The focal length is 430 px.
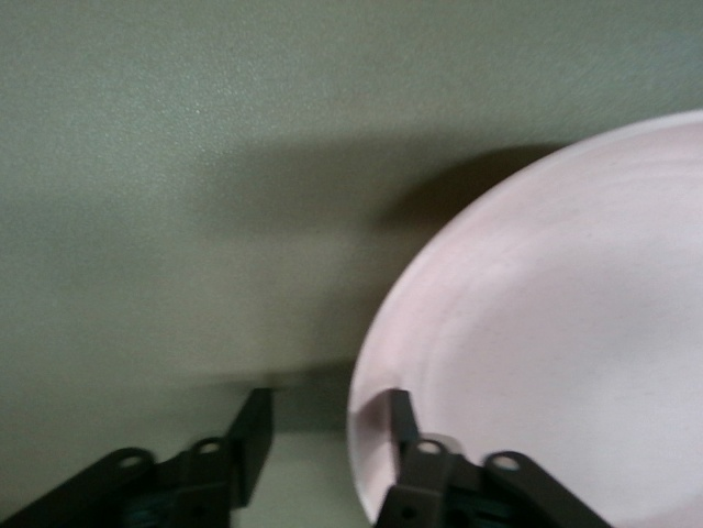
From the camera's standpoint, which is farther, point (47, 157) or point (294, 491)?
point (294, 491)

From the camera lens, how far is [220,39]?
0.423 ft

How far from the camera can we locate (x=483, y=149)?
0.14 m

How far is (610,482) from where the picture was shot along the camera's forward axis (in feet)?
0.55

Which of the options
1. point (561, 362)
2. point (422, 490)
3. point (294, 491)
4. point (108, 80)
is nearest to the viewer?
point (422, 490)

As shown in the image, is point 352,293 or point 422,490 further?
point 352,293

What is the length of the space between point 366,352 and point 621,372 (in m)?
0.10

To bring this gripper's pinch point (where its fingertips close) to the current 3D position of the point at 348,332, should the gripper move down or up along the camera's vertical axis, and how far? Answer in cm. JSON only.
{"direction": "up", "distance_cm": 3.9}

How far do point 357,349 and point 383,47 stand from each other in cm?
10.2

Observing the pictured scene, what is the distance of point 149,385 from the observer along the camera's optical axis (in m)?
0.16

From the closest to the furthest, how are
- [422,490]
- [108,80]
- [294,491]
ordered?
1. [422,490]
2. [108,80]
3. [294,491]

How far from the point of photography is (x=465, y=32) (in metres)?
0.13

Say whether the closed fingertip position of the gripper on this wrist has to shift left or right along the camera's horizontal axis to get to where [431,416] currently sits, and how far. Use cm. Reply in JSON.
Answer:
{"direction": "right", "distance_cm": 3.8}

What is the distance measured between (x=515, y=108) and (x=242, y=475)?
0.14 metres

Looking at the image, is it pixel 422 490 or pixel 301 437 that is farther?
pixel 301 437

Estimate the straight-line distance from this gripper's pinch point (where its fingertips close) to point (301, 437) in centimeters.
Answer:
1.1

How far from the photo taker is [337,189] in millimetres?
142

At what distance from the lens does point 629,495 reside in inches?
6.63

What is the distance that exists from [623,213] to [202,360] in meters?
0.15

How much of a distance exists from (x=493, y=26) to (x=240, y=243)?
0.349ft

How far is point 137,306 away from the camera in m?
0.15

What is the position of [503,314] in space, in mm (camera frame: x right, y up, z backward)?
(50, -15, -144)

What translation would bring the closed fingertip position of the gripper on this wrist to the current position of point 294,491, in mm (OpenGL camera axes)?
(-14, -28, -8)

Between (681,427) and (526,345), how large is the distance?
0.242 ft

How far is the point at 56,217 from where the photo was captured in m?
0.14

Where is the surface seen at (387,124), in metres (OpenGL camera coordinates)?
(0.010, 0.046, -0.137)

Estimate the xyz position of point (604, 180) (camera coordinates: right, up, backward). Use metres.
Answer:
(0.075, 0.026, -0.127)
